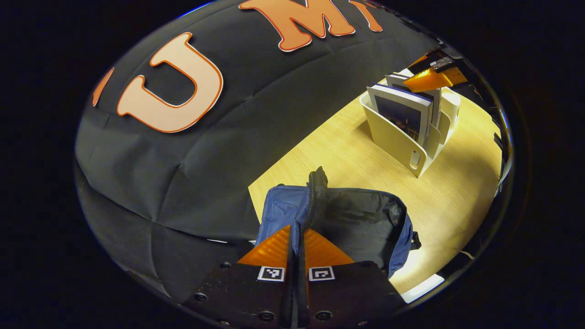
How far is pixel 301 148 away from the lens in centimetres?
64.4

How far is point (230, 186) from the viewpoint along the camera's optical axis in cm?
60.8

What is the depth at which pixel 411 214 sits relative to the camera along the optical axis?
0.932 feet

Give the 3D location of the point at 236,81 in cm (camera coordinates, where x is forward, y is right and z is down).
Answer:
(33.3, -15.6, -27.6)

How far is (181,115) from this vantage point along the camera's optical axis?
0.321 m

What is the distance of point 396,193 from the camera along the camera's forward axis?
13.46 inches

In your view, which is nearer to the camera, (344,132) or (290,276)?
(290,276)

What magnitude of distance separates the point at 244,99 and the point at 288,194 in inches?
14.01

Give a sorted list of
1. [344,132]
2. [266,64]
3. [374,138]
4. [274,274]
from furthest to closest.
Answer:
[344,132], [374,138], [266,64], [274,274]

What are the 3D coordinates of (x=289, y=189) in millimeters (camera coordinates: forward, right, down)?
(423, -7, 77)

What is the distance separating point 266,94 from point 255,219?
650mm

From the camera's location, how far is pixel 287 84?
1.363ft

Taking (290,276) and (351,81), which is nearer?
(290,276)

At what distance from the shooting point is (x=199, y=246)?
451mm

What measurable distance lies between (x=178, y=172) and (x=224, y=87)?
0.375m

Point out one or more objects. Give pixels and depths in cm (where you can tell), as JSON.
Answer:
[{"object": "light wooden table", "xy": [456, 192]}, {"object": "blue schoolbag", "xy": [281, 205], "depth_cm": 40.6}, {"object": "white bookshelf", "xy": [401, 145], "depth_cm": 30.5}, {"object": "black cloth wall", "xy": [219, 151], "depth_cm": 48.6}]

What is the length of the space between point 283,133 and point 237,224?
0.522m

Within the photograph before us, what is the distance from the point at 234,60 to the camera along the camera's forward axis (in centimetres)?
27.0
